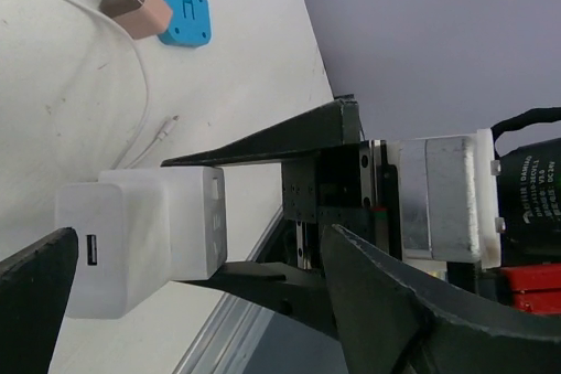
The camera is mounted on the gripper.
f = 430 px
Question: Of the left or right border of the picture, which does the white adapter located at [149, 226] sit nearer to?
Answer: Left.

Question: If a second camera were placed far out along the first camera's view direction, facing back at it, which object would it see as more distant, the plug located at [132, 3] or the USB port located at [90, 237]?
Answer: The USB port.

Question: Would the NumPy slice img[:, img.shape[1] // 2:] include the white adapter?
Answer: No.

